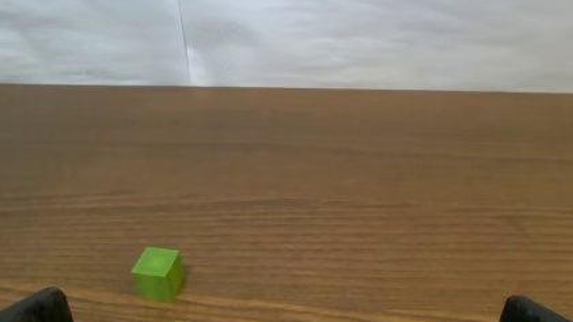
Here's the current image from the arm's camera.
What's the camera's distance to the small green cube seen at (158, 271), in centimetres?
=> It's 31.4cm away.
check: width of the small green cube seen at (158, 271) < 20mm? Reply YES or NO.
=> NO.
